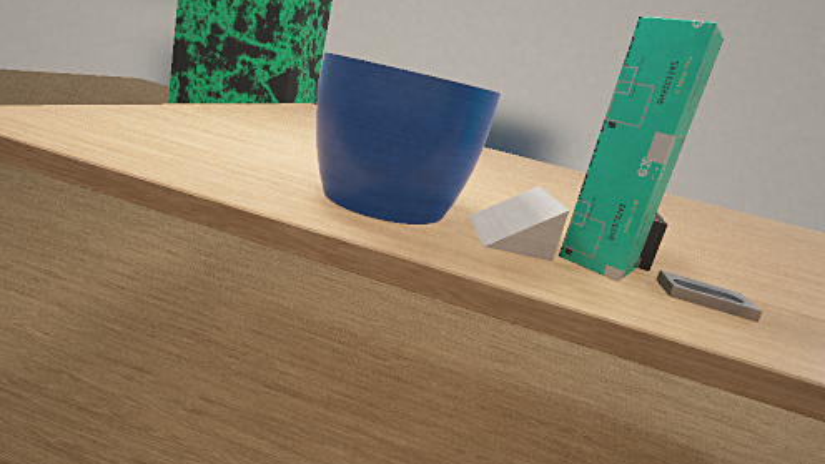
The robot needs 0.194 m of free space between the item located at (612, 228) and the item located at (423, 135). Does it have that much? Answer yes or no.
no

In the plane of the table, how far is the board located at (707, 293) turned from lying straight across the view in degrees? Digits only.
13

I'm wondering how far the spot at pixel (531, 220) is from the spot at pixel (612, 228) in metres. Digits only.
0.079

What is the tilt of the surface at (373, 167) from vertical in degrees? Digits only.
13

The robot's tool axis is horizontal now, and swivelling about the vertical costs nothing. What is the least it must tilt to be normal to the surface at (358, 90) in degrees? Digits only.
2

